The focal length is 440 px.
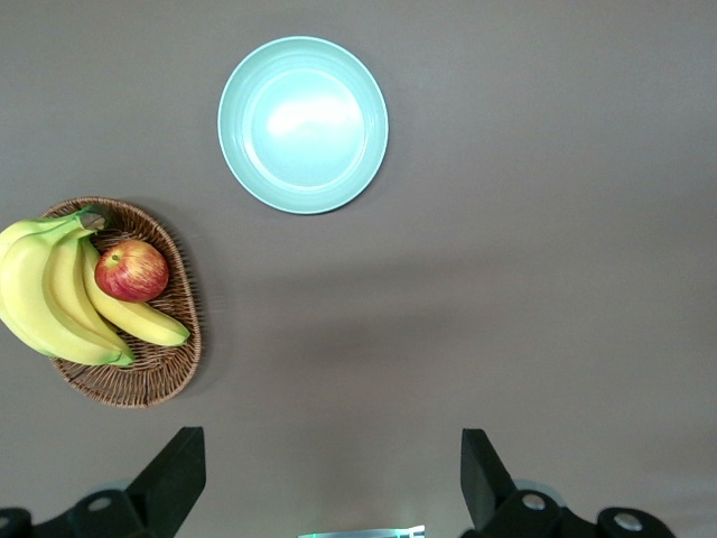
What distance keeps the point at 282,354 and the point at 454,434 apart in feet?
0.887

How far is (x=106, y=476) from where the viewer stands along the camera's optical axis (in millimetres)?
638

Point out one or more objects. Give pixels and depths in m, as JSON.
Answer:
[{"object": "plate", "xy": [301, 122], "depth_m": 0.520}]

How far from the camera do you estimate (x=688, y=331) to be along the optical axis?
0.588 meters

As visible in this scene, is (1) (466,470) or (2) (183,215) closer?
(1) (466,470)

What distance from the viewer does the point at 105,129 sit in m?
0.526

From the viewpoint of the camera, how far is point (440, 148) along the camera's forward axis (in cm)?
53.3

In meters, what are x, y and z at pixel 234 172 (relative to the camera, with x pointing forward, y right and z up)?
(0.515, -0.151, 0.121)

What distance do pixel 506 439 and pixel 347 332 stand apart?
282 mm

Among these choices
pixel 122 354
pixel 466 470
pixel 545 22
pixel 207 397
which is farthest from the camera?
pixel 207 397

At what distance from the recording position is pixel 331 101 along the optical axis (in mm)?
515

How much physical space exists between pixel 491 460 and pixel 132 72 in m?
0.576

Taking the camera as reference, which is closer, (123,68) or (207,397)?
(123,68)

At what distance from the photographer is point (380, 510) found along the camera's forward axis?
0.651 meters

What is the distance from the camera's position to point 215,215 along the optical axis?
21.68 inches

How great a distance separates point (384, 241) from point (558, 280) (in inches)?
9.29

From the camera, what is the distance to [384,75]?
1.688ft

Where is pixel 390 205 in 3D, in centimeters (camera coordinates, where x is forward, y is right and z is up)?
(54.9, 3.6, 8.6)
